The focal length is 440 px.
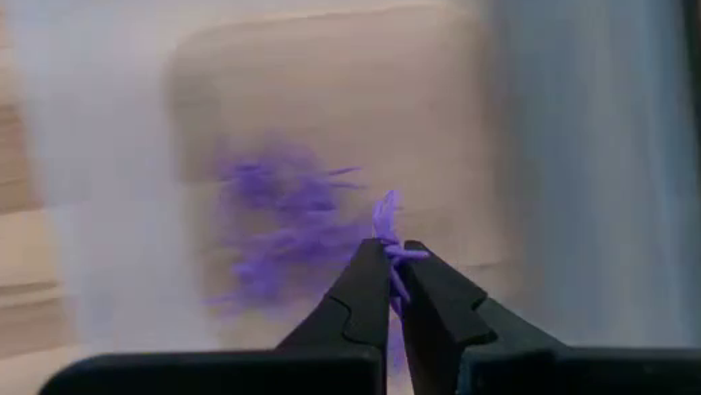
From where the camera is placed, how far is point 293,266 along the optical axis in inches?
5.81

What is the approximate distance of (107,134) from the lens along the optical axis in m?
0.138

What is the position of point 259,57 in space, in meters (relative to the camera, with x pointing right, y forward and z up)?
(-0.030, 0.143, 0.046)

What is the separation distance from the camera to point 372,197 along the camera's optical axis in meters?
0.150

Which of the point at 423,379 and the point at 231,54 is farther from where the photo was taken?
the point at 231,54

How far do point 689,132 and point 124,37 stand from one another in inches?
8.24

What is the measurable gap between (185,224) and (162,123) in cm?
3.3

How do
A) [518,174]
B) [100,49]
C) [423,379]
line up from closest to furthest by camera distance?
[423,379], [100,49], [518,174]

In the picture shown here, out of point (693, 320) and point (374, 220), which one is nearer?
point (374, 220)

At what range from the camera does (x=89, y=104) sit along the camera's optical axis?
5.38 inches

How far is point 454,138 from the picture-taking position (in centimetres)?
15.3

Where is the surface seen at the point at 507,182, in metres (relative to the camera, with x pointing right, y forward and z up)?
(0.057, 0.157, 0.005)

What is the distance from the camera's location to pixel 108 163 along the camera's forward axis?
0.454ft

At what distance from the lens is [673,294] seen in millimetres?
170

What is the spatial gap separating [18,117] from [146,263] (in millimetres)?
59

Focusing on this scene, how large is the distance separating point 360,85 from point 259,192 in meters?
0.049

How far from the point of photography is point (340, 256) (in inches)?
5.89

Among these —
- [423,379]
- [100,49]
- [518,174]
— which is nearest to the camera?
[423,379]

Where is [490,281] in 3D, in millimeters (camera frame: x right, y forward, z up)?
(50, 158, -30)

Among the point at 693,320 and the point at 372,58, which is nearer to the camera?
the point at 372,58

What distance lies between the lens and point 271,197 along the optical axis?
14.5 cm

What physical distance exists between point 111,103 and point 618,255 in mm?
188

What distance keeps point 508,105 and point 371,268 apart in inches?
3.87
